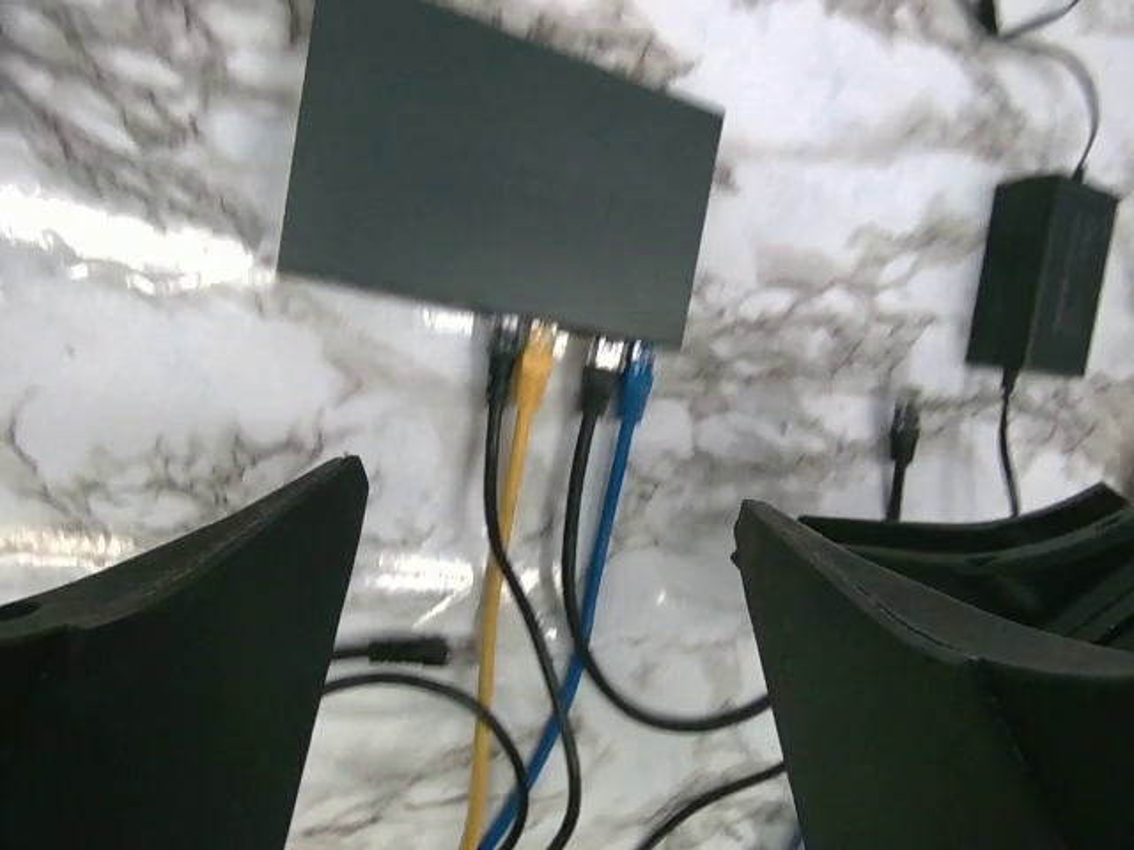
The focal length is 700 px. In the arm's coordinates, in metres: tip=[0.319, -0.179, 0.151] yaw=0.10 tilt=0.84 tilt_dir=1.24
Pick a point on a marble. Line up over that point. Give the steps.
Marble: at (178, 372)
Going straight down, the gripper lands at: (406, 440)
Error right in the picture ≈ -0.078 m
Error up in the picture ≈ 0.029 m
Picture right, in the arm's axes = (cos(yaw), sin(yaw)) = (cos(0.10), sin(0.10)) = (0.995, 0.100)
Picture up, in the arm's axes = (-sin(yaw), cos(yaw)) = (-0.100, 0.995)
Move = error right × picture right + error up × picture up = -0.078 × (0.995, 0.100) + 0.029 × (-0.100, 0.995) = (-0.081, 0.021) m
Target = tip + move = (0.319, -0.179) + (-0.081, 0.021) = (0.238, -0.158) m
Distance to move = √((-0.081)² + 0.021²) = 0.084 m
Lined up already (within 0.02 m)? 0.084 ≥ 0.02, so no
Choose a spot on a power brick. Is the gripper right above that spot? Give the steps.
Power brick: at (1046, 275)
Going straight down, the gripper lands at: (406, 440)
Error right in the picture ≈ 0.330 m
Error up in the picture ≈ 0.073 m
Picture right, in the arm's axes = (cos(yaw), sin(yaw)) = (cos(0.10), sin(0.10)) = (0.995, 0.100)
Picture up, in the arm's axes = (-sin(yaw), cos(yaw)) = (-0.100, 0.995)
Move = error right × picture right + error up × picture up = 0.330 × (0.995, 0.100) + 0.073 × (-0.100, 0.995) = (0.321, 0.106) m
Target = tip + move = (0.319, -0.179) + (0.321, 0.106) = (0.640, -0.073) m
Distance to move = √(0.321² + 0.106²) = 0.338 m
Lined up (within 0.02 m)? 0.338 ≥ 0.02, so no
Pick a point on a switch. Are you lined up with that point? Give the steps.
Switch: at (497, 169)
Going straight down, the gripper lands at: (406, 440)
Error right in the picture ≈ 0.029 m
Error up in the picture ≈ 0.101 m
Picture right, in the arm's axes = (cos(yaw), sin(yaw)) = (cos(0.10), sin(0.10)) = (0.995, 0.100)
Picture up, in the arm's axes = (-sin(yaw), cos(yaw)) = (-0.100, 0.995)
Move = error right × picture right + error up × picture up = 0.029 × (0.995, 0.100) + 0.101 × (-0.100, 0.995) = (0.019, 0.103) m
Target = tip + move = (0.319, -0.179) + (0.019, 0.103) = (0.338, -0.076) m
Distance to move = √(0.019² + 0.103²) = 0.105 m
Lined up (within 0.02 m)? 0.105 ≥ 0.02, so no
